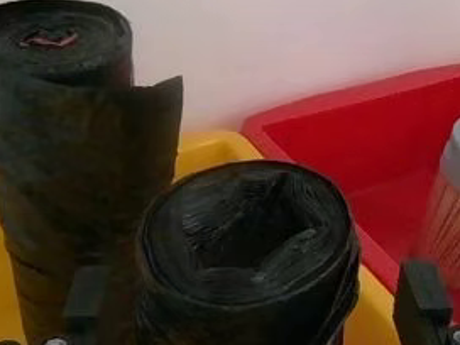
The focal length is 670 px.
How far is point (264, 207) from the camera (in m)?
0.14
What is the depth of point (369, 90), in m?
0.38
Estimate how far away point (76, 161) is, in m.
0.18
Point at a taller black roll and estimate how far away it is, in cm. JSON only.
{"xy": [60, 146], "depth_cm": 18.0}
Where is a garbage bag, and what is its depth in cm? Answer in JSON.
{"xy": [246, 298], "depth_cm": 11.7}
